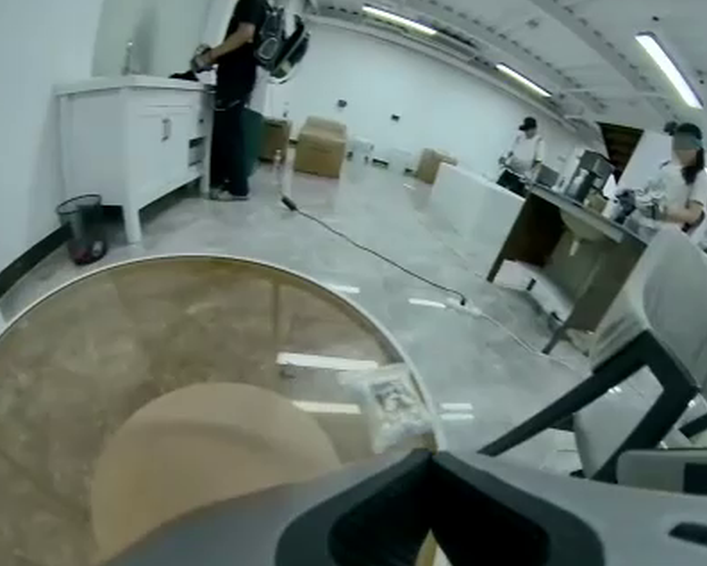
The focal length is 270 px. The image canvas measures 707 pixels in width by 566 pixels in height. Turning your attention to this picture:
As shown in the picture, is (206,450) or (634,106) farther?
(634,106)

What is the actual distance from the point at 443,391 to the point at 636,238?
110.6 centimetres

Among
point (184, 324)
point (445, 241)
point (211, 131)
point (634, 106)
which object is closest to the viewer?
point (184, 324)

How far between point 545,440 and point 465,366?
43.6 cm

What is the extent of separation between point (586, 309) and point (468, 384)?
0.756 metres

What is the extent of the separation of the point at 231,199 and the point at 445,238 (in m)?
1.821

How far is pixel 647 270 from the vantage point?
0.298 meters

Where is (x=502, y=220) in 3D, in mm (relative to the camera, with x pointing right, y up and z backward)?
(1488, 690, -2501)

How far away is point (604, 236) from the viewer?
3.161ft

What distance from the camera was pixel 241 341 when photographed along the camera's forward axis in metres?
0.533

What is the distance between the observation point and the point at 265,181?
8.992 feet

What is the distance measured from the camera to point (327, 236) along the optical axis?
1.845 m

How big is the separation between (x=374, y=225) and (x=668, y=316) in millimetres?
2037

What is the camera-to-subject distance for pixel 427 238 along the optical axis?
7.462 feet

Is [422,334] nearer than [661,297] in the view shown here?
No

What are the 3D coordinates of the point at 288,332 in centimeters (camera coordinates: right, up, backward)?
(-12.3, -9.1, -51.3)

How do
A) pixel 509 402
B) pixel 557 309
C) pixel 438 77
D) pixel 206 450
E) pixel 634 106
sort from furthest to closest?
pixel 438 77 → pixel 634 106 → pixel 557 309 → pixel 509 402 → pixel 206 450

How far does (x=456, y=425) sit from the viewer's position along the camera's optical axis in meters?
0.757

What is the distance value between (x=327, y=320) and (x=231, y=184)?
6.639 feet

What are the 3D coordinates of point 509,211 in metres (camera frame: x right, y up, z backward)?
(1.543, 0.782, -2.451)

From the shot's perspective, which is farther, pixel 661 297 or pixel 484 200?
pixel 484 200

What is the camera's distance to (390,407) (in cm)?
25.8

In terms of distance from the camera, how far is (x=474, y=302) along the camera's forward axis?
148.5cm
